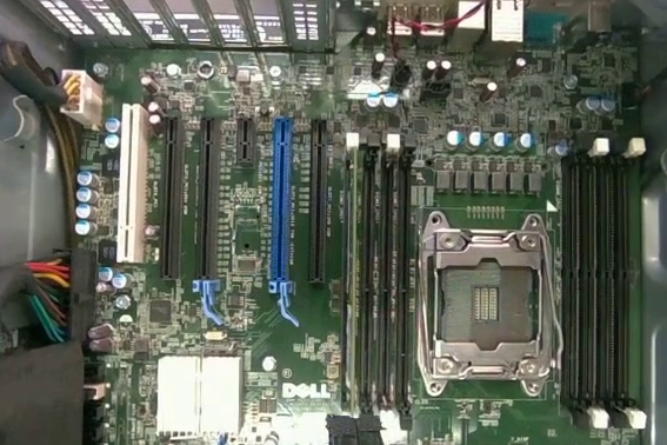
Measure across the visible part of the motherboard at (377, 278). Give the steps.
Real span ≈ 30.6 cm
Endpoints: (99, 281), (638, 277)
Apparent span = √((638 - 99)² + (281 - 277)²) = 539 px
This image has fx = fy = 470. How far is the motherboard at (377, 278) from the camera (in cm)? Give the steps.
Depth = focal length × real span / apparent span = 470 × 30.6 / 539 = 26.7 cm
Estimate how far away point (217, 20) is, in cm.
23.9
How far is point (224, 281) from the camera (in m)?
0.26
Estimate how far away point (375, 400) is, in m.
0.26
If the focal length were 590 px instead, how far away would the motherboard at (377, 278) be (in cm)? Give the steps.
Depth = focal length × real span / apparent span = 590 × 30.6 / 539 = 33.5 cm
